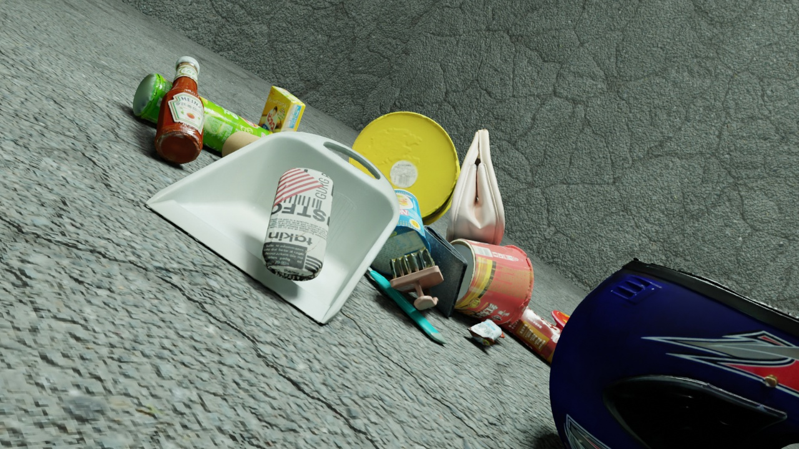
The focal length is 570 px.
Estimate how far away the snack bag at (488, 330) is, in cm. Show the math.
Edges: (473, 339), (500, 327)
Actual size parallel to the image plane ≈ 4.2 cm
Size in the image = sqrt((500 - 473)^2 + (339 - 327)^2) = 30 px
Distance from the camera = focal length * actual size / size in the image = 570 * 4.2 / 30 = 79.8 cm
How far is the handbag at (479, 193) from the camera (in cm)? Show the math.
Edges: (487, 129), (471, 239)
Actual size parallel to the image plane ≈ 19.9 cm
Size in the image = sqrt((487 - 471)^2 + (239 - 129)^2) = 111 px
Distance from the camera = focal length * actual size / size in the image = 570 * 19.9 / 111 = 102.2 cm
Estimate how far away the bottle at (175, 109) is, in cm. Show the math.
Edges: (185, 56), (176, 163)
Actual size parallel to the image plane ≈ 15.0 cm
Size in the image = sqrt((185 - 176)^2 + (163 - 56)^2) = 107 px
Distance from the camera = focal length * actual size / size in the image = 570 * 15.0 / 107 = 79.9 cm
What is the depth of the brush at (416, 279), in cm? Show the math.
Edges: (422, 248), (422, 310)
Actual size parallel to the image plane ≈ 8.4 cm
Size in the image = 310 - 248 = 62 px
Distance from the camera = focal length * actual size / size in the image = 570 * 8.4 / 62 = 77.2 cm
